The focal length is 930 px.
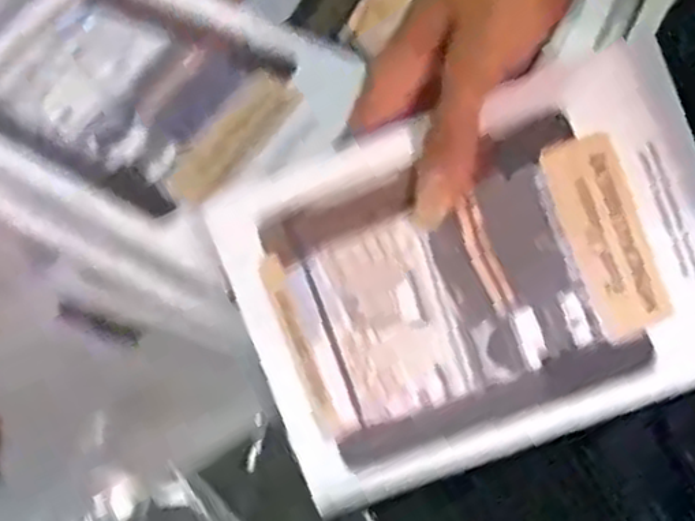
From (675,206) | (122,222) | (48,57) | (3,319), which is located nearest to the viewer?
(675,206)

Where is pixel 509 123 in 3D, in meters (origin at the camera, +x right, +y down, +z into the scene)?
(0.066, -0.055, 0.379)

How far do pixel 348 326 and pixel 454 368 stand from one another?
0.156 ft

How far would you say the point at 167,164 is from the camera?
1.518 feet

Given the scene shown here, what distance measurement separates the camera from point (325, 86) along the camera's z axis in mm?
465

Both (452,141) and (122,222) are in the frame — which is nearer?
(452,141)

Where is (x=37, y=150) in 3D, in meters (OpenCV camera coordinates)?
(-0.151, -0.053, 0.467)

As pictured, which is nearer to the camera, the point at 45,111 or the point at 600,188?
the point at 600,188

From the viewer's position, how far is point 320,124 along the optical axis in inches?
17.79

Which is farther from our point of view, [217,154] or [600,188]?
[217,154]

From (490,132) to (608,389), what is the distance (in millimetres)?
116

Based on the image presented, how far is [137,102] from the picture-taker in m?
0.480

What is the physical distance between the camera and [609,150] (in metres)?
0.383

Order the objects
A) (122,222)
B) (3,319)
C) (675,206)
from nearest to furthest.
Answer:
1. (675,206)
2. (122,222)
3. (3,319)

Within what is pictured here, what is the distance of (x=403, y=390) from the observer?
0.390 metres

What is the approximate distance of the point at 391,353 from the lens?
0.390 m

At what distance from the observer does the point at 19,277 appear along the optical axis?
613mm

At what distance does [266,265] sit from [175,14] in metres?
0.180

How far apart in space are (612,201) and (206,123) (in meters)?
0.205

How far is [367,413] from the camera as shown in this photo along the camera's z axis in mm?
394

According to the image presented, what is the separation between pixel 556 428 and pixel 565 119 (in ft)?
0.418

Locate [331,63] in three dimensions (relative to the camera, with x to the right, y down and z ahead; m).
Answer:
(-0.008, -0.098, 0.473)

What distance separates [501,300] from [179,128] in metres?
0.190
